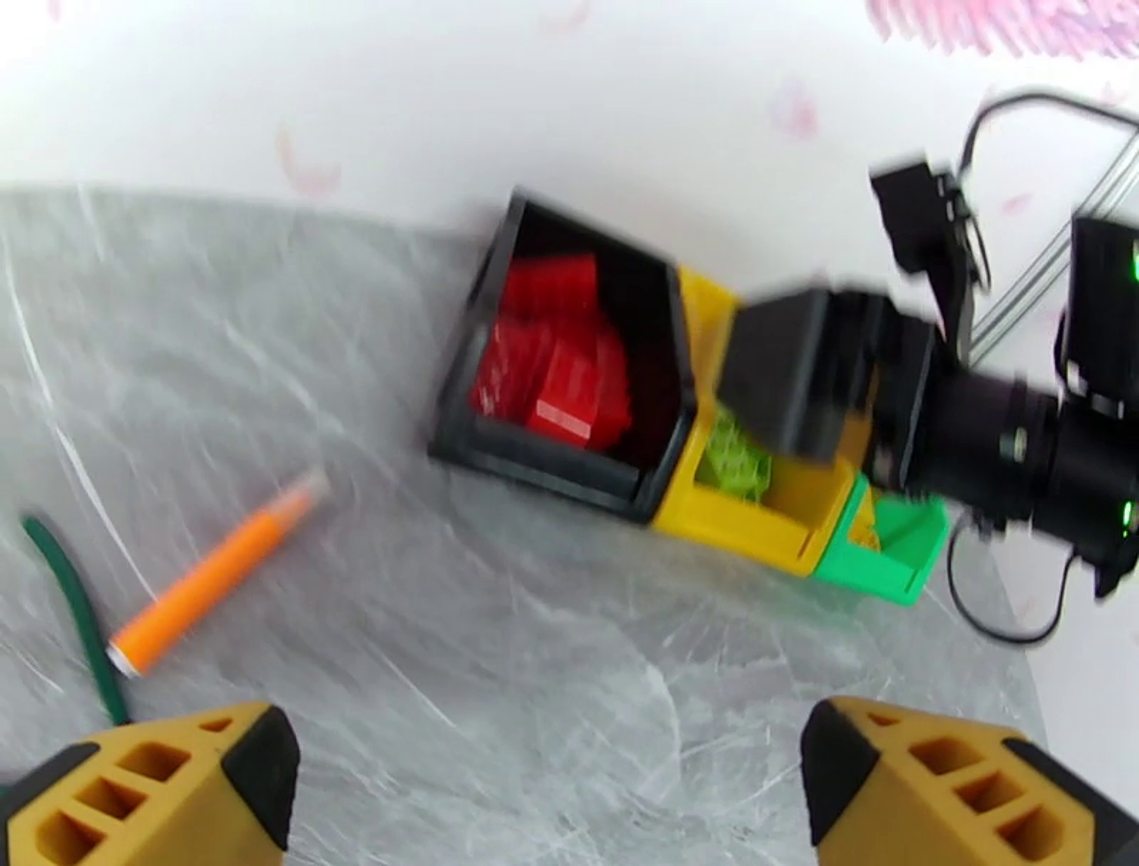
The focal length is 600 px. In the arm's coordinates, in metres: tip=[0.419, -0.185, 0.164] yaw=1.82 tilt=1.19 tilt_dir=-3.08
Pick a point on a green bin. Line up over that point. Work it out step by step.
Green bin: pixel (899, 564)
Going straight down, the gripper lands at: (389, 792)
Error right in the picture ~ 0.322 m
Error up in the picture ~ 0.142 m
Picture right, in the arm's axes = (cos(yaw), sin(yaw)) = (cos(1.82), sin(1.82)) = (-0.247, 0.969)
Picture up, in the arm's axes = (-sin(yaw), cos(yaw)) = (-0.969, -0.247)
Move = error right * picture right + error up * picture up = 0.322 * (-0.247, 0.969) + 0.142 * (-0.969, -0.247) = (-0.217, 0.277) m
New position = tip + move = (0.419, -0.185) + (-0.217, 0.277) = (0.202, 0.092) m
Length of the move = sqrt((-0.217)**2 + 0.277**2) = 0.352 m
Lined up to begin with (within 0.02 m)? 0.352 >= 0.02, so no
